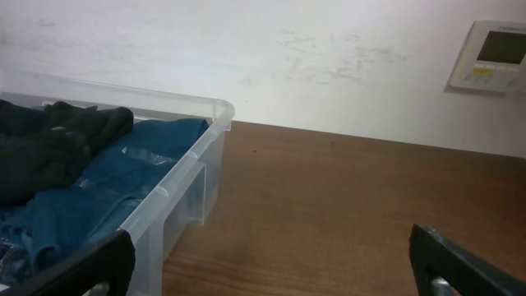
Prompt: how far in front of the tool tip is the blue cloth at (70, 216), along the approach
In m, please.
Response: 0.089 m

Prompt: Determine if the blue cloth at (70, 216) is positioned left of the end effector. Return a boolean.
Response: true

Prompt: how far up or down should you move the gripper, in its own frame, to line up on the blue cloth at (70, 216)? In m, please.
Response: down: 0.061 m

